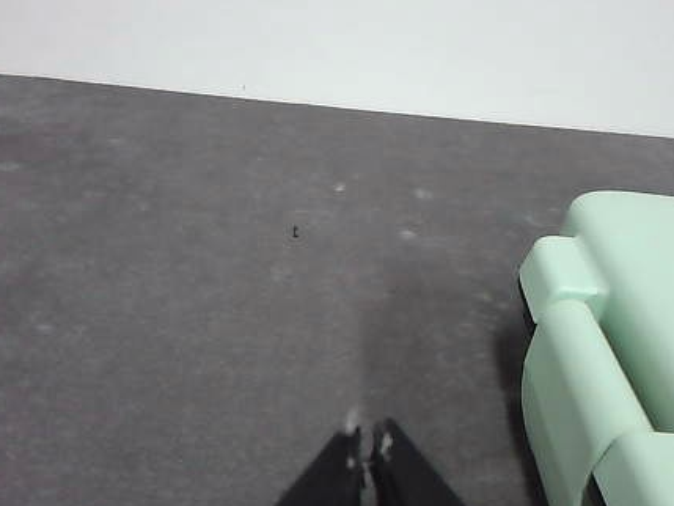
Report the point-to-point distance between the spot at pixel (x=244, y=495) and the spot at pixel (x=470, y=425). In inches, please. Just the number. 4
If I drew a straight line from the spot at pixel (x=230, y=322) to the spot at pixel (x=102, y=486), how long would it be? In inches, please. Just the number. 5
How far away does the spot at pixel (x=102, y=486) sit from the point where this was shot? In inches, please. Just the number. 11
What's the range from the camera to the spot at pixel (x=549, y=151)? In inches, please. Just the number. 25
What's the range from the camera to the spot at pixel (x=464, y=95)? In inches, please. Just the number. 28
